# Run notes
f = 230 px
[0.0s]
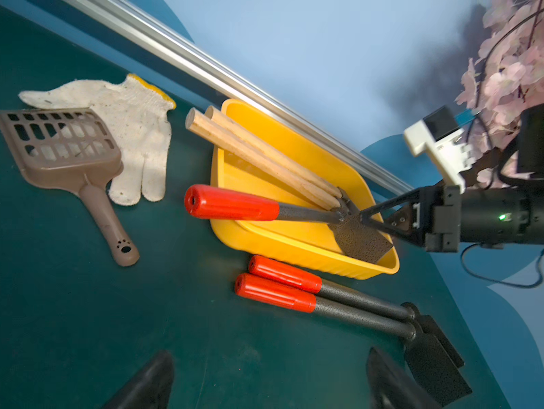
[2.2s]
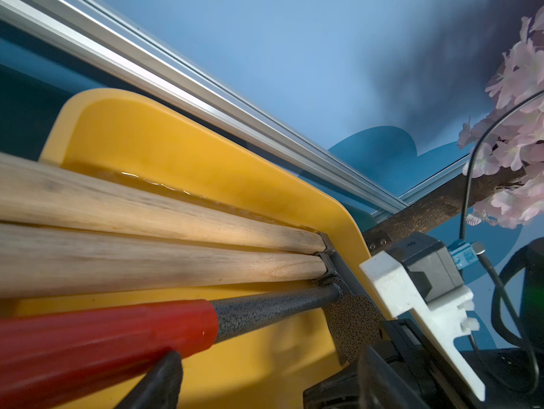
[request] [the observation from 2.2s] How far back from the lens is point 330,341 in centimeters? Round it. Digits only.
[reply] 27
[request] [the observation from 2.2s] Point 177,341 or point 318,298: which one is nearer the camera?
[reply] point 177,341
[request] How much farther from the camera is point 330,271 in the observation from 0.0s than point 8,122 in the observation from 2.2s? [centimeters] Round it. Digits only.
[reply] 20
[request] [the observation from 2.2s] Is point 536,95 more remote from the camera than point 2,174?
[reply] Yes
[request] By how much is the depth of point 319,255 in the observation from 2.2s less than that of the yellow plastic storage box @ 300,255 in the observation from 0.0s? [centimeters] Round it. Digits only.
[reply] 4
